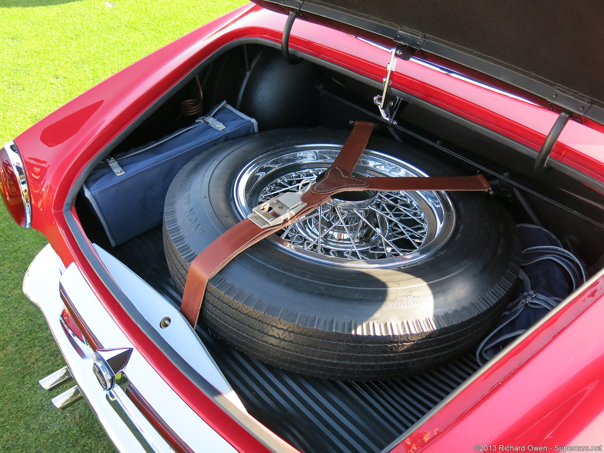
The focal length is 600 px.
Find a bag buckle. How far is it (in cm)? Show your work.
Location: (280, 207)
Opposite edges: (254, 223), (313, 181)
Apparent size = √((313 - 254)² + (223 - 181)²) = 72 px
Real size ≈ 12.9 cm
Distance = focal length · real size / apparent size = 600 · 12.9 / 72 = 107.5 cm
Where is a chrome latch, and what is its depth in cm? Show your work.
Location: (386, 96)
Opposite edges: (387, 123), (395, 47)
Apparent size = √((395 - 387)² + (123 - 47)²) = 76 px
Real size ≈ 15.2 cm
Distance = focal length · real size / apparent size = 600 · 15.2 / 76 = 120.0 cm
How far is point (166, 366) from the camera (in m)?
0.930
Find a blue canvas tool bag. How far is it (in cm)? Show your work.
Location: (155, 172)
Opposite edges: (97, 216), (236, 110)
Apparent size = √((236 - 97)² + (216 - 110)²) = 175 px
Real size ≈ 36.6 cm
Distance = focal length · real size / apparent size = 600 · 36.6 / 175 = 125.5 cm
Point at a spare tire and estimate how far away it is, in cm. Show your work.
Location: (354, 266)
Opposite edges: (166, 220), (509, 295)
Apparent size = √((509 - 166)² + (295 - 220)²) = 351 px
Real size ≈ 60.9 cm
Distance = focal length · real size / apparent size = 600 · 60.9 / 351 = 104.1 cm
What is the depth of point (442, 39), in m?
1.010
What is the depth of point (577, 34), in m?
0.873
